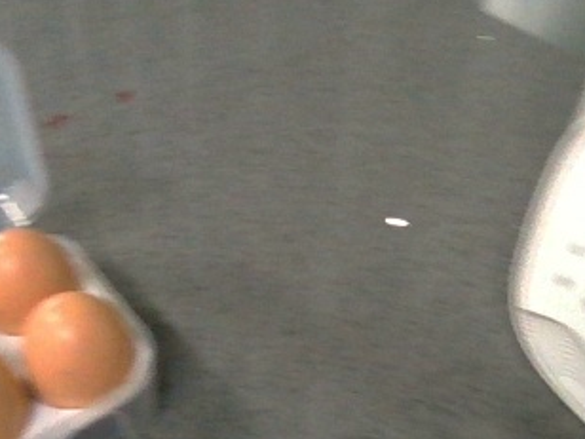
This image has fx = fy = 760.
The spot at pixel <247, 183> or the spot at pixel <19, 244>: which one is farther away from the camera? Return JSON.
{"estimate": "spot at pixel <247, 183>"}
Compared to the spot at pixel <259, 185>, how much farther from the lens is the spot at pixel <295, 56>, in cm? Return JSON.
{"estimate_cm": 11.3}
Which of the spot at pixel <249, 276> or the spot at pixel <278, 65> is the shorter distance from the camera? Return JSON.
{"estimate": "spot at pixel <249, 276>"}
